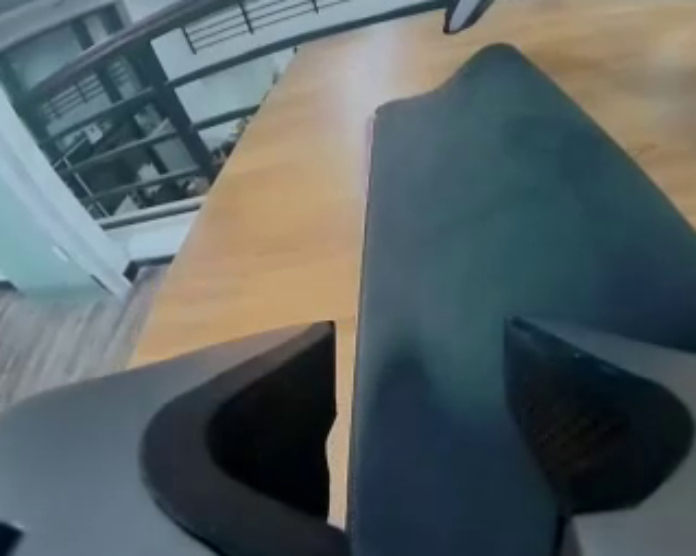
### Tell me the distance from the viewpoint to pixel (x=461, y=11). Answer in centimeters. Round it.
approximately 20 centimeters

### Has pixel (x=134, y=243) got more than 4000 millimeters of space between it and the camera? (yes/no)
no

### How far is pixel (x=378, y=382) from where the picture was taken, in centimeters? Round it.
approximately 17 centimeters

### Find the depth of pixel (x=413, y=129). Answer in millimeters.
approximately 291 millimeters

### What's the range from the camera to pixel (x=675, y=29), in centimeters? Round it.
approximately 26 centimeters

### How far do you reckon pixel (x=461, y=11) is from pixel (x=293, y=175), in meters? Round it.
approximately 0.22 meters

